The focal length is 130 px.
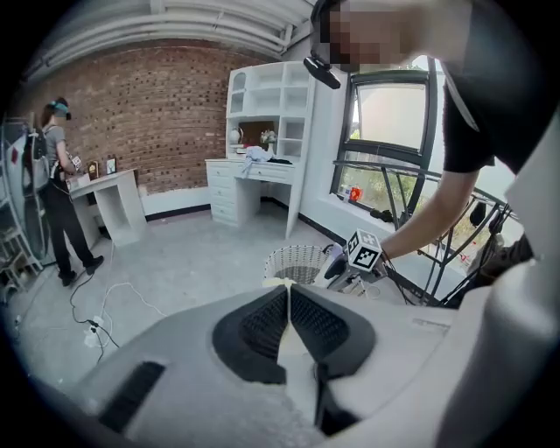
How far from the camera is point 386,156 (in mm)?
1025

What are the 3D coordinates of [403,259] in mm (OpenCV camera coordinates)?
(1001, 318, 858)

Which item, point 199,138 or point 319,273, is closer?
point 319,273

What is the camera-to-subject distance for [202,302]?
2.195ft

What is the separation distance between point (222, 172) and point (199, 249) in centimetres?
79.2

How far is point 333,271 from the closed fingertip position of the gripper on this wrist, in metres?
0.342

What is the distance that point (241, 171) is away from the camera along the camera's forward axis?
113.6 centimetres

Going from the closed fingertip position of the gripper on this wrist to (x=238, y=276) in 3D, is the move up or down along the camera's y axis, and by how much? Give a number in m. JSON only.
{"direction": "down", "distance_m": 0.349}

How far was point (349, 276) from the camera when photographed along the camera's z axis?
1.087ft

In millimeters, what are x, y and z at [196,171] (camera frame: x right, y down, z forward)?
(-1208, -698, 1562)

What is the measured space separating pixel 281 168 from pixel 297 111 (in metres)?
0.865

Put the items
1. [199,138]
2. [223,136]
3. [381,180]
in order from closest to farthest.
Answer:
[381,180] < [199,138] < [223,136]

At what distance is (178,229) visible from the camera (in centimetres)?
126.5

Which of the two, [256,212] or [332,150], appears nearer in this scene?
[332,150]

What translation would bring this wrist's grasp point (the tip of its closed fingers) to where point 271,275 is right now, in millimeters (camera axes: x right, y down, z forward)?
(-68, 206, 498)

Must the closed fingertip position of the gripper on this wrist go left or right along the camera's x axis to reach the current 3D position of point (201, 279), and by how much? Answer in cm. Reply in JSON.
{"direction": "left", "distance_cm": 59.7}

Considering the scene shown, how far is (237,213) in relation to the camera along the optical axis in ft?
4.613

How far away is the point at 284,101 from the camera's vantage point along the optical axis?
42.11 inches

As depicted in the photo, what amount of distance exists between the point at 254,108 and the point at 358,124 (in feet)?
4.040

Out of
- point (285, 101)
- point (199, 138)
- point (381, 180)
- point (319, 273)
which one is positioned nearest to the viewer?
point (319, 273)

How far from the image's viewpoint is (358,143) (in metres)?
1.224

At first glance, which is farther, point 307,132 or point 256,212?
point 256,212

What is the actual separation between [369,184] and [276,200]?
1.484 meters

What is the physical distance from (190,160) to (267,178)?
1.223 metres

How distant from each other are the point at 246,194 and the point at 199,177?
2.668 feet

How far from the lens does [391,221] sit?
1105 mm

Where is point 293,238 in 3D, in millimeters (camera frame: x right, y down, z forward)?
(104, 185, 1433)
